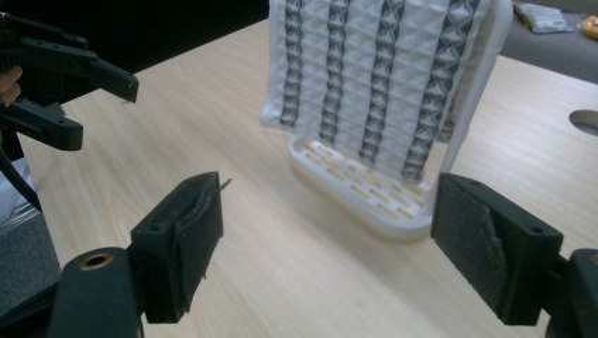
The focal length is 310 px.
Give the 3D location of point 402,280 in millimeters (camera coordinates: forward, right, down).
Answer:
(241, 82, 89)

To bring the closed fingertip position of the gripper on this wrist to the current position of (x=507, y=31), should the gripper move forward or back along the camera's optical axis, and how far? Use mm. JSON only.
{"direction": "forward", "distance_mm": 32}

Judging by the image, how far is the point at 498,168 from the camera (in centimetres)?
30.8

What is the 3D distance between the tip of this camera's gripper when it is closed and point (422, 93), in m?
0.103

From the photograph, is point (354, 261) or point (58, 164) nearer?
point (354, 261)

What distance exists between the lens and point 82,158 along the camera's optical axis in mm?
371

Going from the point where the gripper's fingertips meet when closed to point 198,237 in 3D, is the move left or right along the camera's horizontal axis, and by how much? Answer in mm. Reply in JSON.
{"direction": "left", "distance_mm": 34}

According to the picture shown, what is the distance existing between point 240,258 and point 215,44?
0.427m

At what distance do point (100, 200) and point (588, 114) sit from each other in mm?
561

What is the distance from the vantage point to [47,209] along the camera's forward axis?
322 millimetres

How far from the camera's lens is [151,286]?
66mm

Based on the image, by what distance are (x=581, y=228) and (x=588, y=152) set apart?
0.105 metres

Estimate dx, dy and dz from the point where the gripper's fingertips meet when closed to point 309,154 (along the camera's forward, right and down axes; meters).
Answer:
(0.214, 0.003, -0.022)

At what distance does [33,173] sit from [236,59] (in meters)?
0.317

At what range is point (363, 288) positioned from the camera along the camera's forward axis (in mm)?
240

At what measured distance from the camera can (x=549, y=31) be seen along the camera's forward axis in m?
1.687

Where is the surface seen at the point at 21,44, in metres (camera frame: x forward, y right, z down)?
(0.232, -0.210, -0.095)

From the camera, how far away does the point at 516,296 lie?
0.069 metres

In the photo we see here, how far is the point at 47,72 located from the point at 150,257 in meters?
0.272

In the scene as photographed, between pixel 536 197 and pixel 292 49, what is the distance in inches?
10.16

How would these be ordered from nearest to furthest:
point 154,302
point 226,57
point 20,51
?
point 154,302, point 20,51, point 226,57

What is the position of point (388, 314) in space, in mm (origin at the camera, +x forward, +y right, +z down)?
(226, 67, 108)

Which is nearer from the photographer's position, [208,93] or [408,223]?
[408,223]

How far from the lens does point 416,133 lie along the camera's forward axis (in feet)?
0.631

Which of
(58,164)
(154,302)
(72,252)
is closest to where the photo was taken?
(154,302)

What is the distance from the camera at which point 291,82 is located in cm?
23.6

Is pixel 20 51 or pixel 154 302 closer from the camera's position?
pixel 154 302
